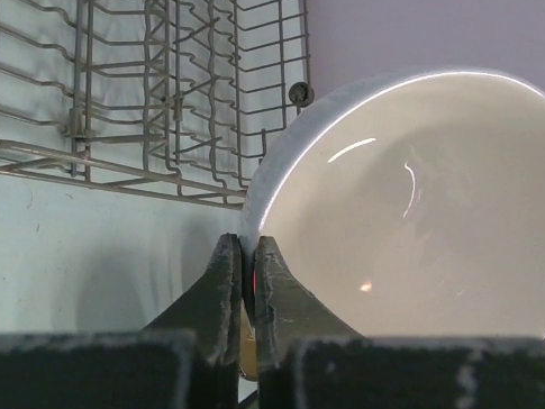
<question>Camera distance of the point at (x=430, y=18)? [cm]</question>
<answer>Estimated at 85 centimeters.</answer>
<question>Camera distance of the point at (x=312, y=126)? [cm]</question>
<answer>Estimated at 13 centimeters.</answer>
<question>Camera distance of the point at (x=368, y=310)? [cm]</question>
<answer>Estimated at 18 centimeters.</answer>
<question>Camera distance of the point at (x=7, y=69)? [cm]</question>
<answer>Estimated at 32 centimeters.</answer>
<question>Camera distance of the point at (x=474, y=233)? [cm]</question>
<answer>Estimated at 17 centimeters.</answer>
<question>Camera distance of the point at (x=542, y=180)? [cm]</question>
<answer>Estimated at 16 centimeters.</answer>
